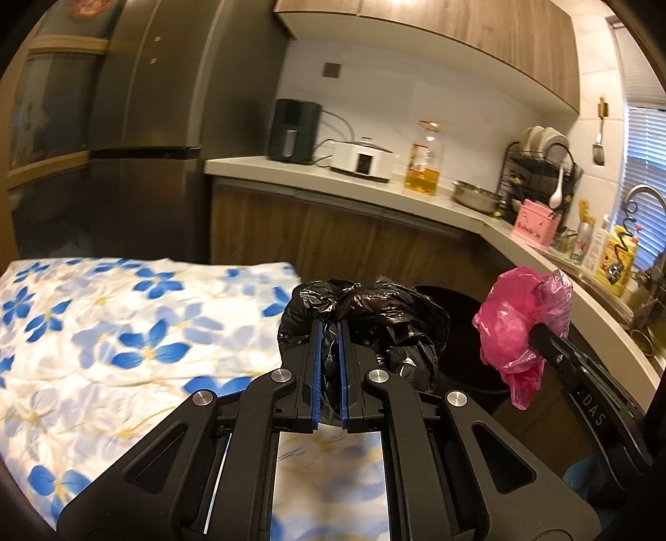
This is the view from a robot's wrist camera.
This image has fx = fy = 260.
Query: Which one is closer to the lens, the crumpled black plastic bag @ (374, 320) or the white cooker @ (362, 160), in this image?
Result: the crumpled black plastic bag
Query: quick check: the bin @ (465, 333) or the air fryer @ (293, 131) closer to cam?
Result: the bin
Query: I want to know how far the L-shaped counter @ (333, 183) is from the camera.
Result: ~771 millimetres
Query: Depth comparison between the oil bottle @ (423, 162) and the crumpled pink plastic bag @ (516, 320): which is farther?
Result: the oil bottle
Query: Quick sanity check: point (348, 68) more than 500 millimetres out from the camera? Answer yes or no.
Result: yes
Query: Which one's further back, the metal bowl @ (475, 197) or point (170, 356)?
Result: the metal bowl @ (475, 197)
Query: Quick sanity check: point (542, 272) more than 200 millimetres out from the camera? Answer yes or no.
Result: yes
